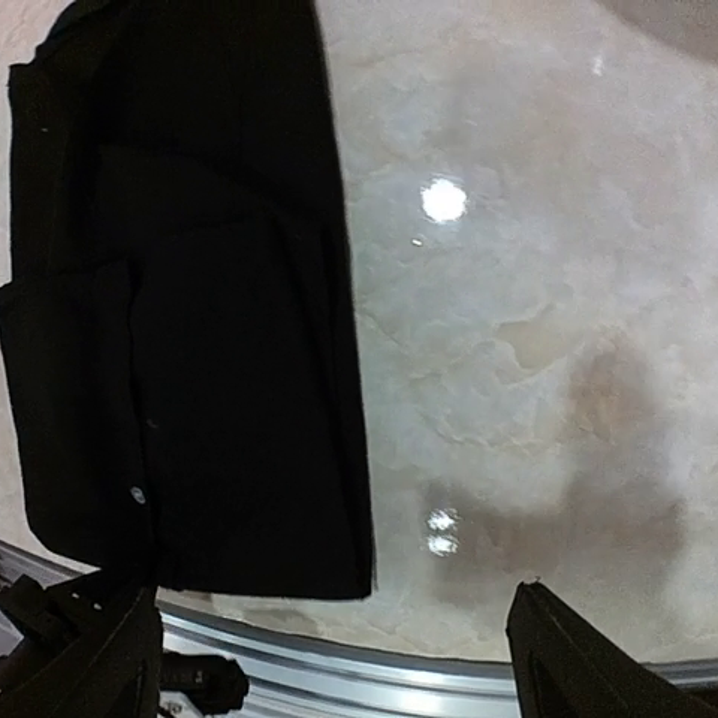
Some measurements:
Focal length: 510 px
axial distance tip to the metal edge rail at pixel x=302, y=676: 12.4 cm
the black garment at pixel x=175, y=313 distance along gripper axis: 19.4 cm
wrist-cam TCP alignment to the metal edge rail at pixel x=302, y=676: left by 1.9 cm / down by 24.4 cm
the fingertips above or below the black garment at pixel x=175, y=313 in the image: below
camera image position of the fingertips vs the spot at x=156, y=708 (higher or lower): higher
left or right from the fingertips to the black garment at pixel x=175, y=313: left
